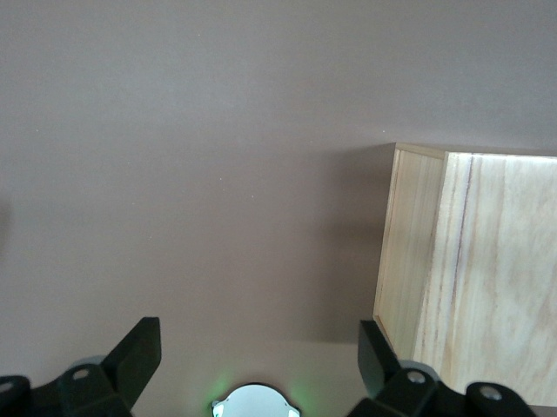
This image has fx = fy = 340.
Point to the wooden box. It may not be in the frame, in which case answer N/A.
<470, 287>

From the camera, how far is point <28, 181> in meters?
about 0.627 meters

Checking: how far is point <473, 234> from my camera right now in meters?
about 0.408 meters

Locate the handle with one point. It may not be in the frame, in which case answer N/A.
N/A

